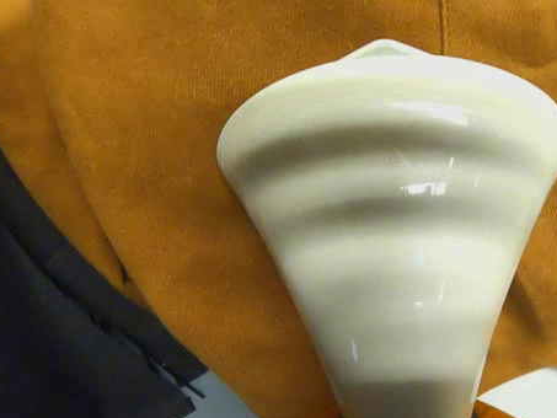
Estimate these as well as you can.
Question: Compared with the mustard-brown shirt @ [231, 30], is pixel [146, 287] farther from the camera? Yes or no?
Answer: yes

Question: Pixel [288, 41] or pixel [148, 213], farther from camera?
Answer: pixel [148, 213]

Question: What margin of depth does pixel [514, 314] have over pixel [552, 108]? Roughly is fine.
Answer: 0.05 m

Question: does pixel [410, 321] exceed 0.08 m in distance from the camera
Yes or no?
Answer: yes

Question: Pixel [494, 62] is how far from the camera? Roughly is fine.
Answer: 0.10 m

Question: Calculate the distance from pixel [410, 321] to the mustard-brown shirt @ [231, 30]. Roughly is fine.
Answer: 0.11 m

